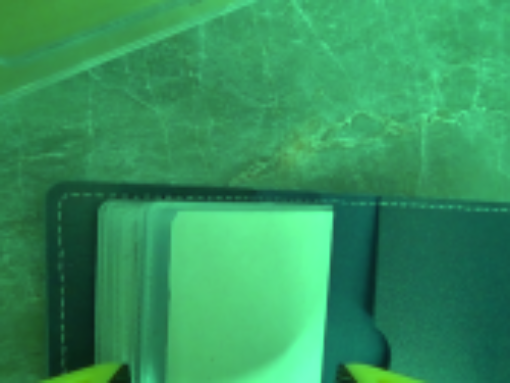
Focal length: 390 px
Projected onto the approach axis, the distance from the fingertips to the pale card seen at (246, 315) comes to 1 cm.
